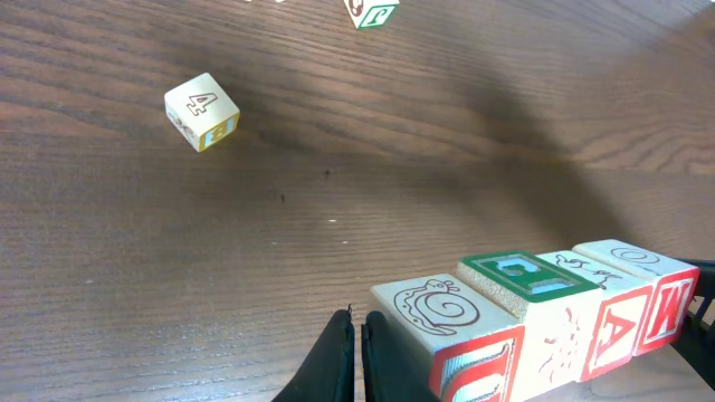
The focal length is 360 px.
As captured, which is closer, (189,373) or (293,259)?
(189,373)

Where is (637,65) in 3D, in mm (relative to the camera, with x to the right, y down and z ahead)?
(385, -190, 498)

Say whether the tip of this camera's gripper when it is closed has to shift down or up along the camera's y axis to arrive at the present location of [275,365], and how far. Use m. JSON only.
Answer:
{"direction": "down", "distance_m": 0.067}

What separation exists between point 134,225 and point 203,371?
0.305ft

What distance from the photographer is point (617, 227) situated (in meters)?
0.395

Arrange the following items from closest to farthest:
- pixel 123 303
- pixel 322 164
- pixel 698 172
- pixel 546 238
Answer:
1. pixel 123 303
2. pixel 322 164
3. pixel 546 238
4. pixel 698 172

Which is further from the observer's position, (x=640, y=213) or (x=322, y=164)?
(x=640, y=213)

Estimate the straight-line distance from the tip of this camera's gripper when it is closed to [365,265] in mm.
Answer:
167

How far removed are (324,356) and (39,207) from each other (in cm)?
20.7

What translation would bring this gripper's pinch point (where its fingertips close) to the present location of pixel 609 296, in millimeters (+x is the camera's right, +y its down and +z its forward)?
(74, -6, 11)

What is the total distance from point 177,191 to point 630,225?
0.457m

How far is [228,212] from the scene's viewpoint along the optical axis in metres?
0.231

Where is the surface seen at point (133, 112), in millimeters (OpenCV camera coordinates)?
(-140, -55, 221)

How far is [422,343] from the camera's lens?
0.079 metres

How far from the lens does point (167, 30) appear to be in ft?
0.790

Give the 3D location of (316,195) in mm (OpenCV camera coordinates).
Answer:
(-31, -4, 258)

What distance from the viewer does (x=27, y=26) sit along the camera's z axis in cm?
20.8

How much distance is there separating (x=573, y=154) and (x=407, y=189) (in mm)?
222

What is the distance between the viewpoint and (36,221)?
18.9cm

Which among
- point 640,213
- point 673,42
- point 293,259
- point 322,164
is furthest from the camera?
point 673,42

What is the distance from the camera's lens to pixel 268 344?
0.731ft

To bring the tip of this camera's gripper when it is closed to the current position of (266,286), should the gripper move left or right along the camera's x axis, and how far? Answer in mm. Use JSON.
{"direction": "left", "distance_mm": 59}

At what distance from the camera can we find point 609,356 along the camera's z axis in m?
0.115

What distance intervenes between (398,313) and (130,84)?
0.227m

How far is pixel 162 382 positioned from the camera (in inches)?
7.73

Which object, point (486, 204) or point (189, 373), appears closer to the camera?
point (189, 373)

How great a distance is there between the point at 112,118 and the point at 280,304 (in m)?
0.152
